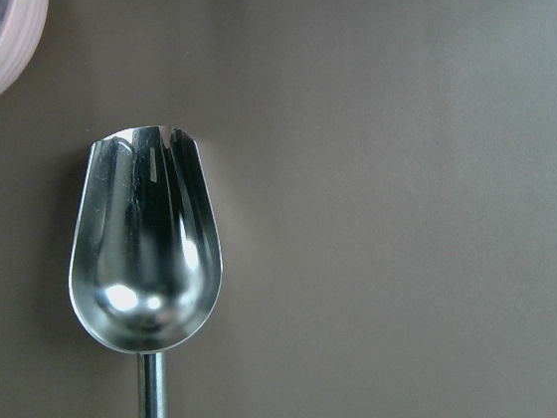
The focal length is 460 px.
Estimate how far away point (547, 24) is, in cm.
33.7
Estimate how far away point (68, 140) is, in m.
0.331
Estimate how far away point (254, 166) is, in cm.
33.6
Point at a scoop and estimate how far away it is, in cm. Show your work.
Location: (144, 239)
Edges: (71, 261), (221, 281)
Span in pixels = √((221 - 71)² + (281 - 261)²) = 151 px
Physical span ≈ 9.9 cm
Depth = focal length · physical span / span in pixels = 460 · 9.9 / 151 = 30.2 cm
